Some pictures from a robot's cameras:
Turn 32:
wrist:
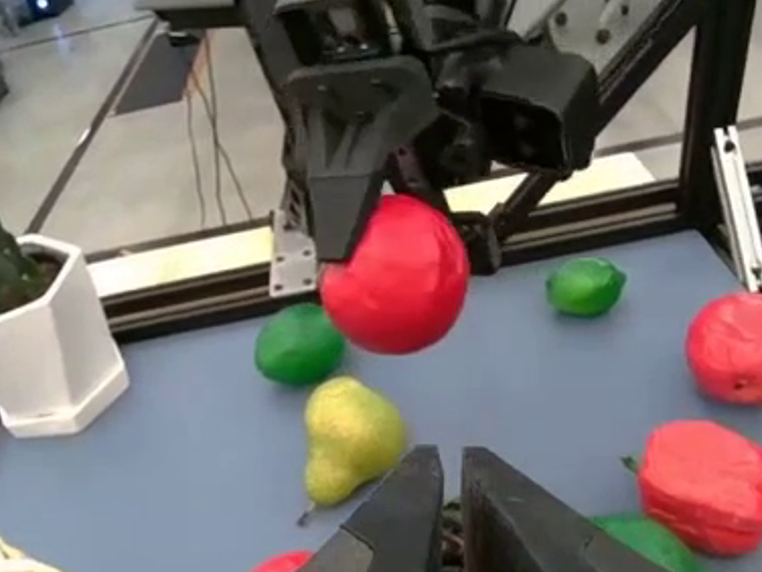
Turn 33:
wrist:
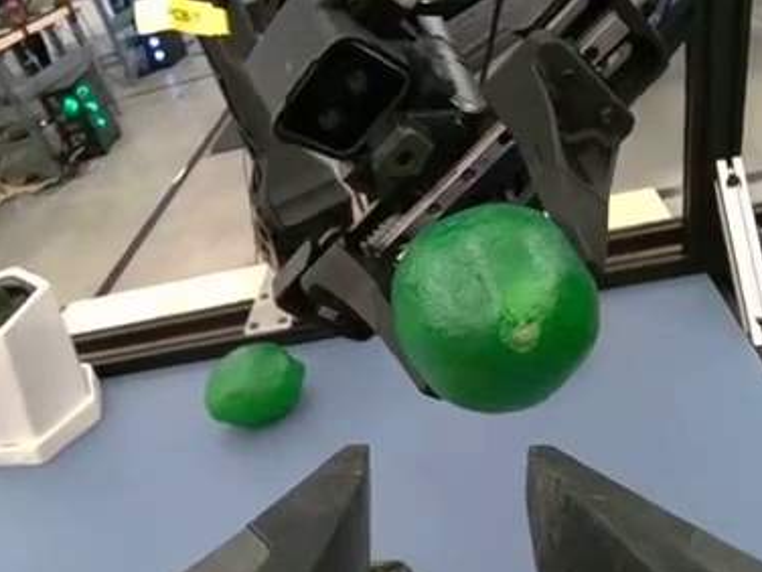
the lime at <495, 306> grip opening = 5.9 centimetres
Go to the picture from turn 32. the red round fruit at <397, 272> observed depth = 25.9 centimetres
